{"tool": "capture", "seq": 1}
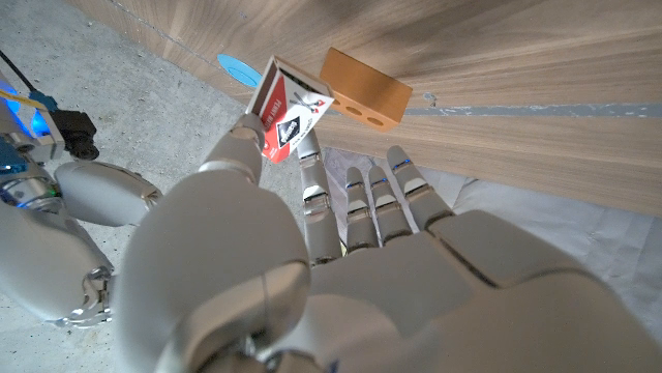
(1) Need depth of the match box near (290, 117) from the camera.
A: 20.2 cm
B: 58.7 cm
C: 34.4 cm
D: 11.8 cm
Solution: D
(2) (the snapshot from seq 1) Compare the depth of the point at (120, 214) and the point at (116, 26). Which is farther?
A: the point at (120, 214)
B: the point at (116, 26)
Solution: B
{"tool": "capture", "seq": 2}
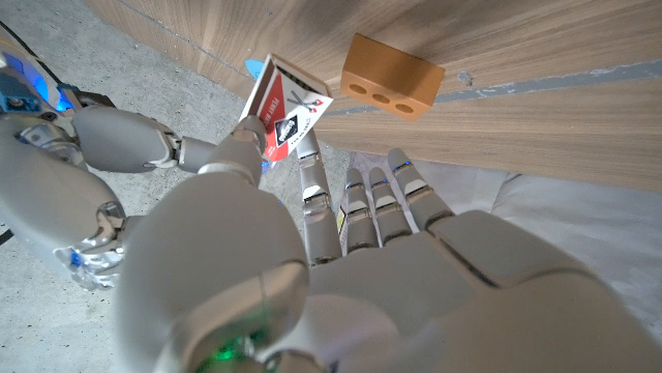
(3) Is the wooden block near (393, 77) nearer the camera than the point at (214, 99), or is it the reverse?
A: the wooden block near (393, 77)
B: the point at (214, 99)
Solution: A
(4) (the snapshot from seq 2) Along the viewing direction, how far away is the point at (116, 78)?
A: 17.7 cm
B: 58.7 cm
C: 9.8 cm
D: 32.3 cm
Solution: B
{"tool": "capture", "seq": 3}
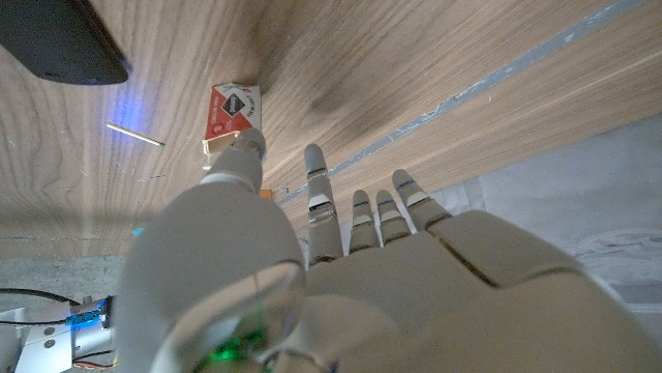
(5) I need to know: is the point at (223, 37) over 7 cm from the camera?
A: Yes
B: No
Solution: A
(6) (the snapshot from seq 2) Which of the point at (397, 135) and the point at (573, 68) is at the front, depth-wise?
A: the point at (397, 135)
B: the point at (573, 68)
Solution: B
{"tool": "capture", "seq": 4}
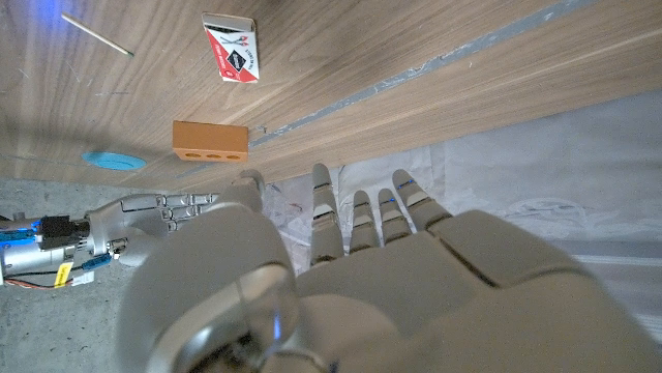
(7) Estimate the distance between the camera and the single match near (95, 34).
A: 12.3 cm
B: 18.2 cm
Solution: B
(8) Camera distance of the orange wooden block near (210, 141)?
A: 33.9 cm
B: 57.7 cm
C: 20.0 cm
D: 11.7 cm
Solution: A
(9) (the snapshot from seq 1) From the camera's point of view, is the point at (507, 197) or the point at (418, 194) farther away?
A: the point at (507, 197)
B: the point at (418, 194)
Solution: A
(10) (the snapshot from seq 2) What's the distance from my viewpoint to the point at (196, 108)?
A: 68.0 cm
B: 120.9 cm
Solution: A
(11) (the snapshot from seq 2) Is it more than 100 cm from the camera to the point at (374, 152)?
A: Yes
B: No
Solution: B
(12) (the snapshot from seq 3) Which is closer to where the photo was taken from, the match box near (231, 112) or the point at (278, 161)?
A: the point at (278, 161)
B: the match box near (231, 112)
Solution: B
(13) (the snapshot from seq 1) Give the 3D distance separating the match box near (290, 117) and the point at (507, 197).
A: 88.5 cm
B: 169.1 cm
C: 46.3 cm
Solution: C
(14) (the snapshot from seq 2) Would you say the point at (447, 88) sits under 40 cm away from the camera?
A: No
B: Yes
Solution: B
